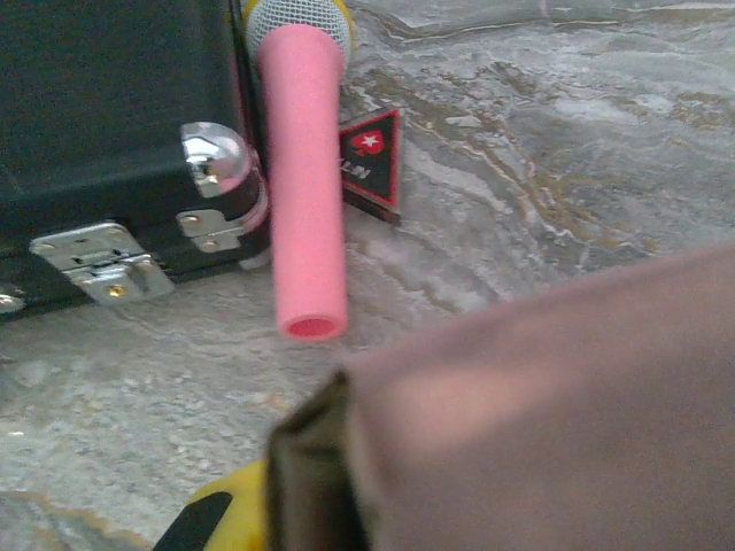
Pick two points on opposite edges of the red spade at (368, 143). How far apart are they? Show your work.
Actual size ≈ 1.4 cm
Opposite edges: (354, 147), (383, 140)
Size in the image = √((383 − 354)² + (147 − 140)²) = 30 px
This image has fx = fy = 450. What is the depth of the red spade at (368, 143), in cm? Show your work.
Depth = focal length × actual size ÷ size in the image = 450 × 1.4 ÷ 30 = 21.0 cm
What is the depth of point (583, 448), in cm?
13.3
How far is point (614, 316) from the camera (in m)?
0.157
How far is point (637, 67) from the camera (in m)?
0.232
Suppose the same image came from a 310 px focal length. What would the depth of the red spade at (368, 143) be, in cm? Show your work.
Depth = focal length × actual size ÷ size in the image = 310 × 1.4 ÷ 30 = 14.5 cm
